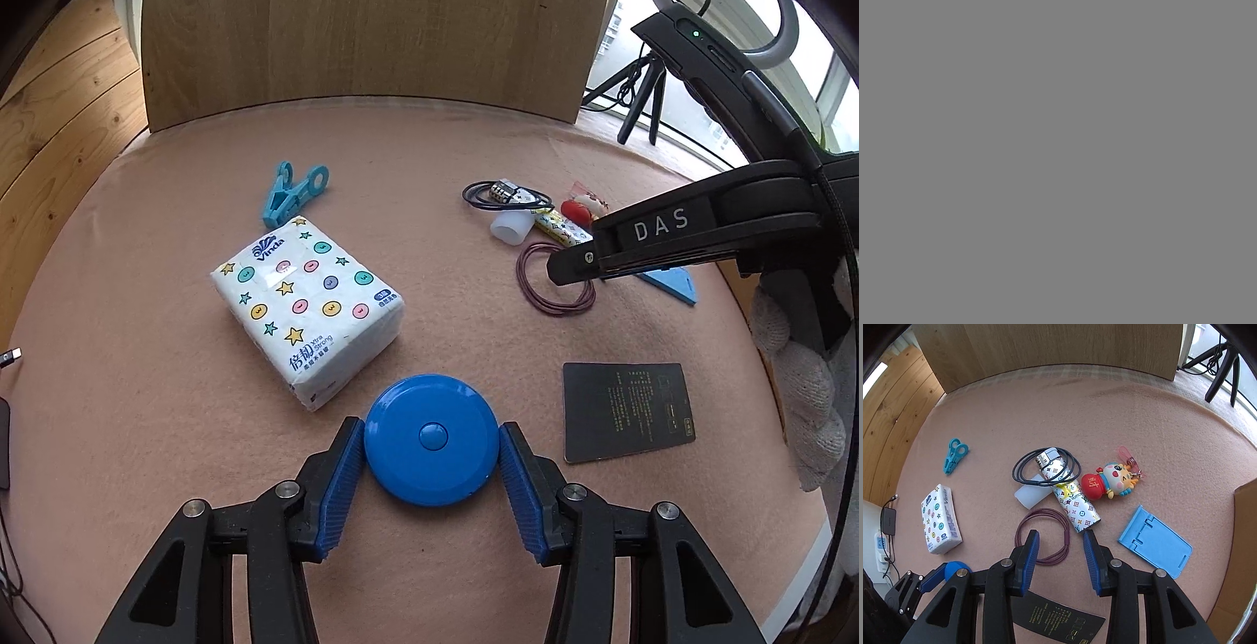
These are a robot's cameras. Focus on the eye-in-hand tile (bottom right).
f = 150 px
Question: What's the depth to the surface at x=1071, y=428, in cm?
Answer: Approx. 15.4 centimetres

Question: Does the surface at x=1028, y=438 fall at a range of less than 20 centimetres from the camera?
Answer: Yes

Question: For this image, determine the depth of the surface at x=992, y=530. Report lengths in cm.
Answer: Approx. 14.3 centimetres

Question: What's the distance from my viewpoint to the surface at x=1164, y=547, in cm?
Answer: Approx. 10.6 centimetres

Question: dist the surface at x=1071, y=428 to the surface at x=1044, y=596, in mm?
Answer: Approx. 174 millimetres

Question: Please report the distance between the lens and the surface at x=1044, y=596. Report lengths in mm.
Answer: Approx. 119 millimetres

